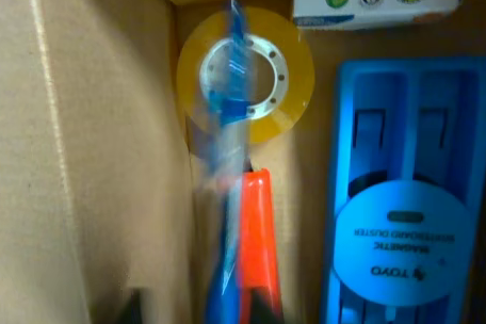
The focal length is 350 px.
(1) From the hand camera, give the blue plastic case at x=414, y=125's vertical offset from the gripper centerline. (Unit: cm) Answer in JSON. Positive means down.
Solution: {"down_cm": -3.4}
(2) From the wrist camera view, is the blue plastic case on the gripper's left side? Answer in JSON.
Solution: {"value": false}
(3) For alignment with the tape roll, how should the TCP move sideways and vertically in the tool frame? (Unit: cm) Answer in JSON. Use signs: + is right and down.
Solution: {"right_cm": 3.0, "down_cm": -6.2}
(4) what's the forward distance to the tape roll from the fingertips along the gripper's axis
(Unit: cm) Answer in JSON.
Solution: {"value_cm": 7.6}
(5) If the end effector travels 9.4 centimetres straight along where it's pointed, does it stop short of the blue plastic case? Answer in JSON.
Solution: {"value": false}
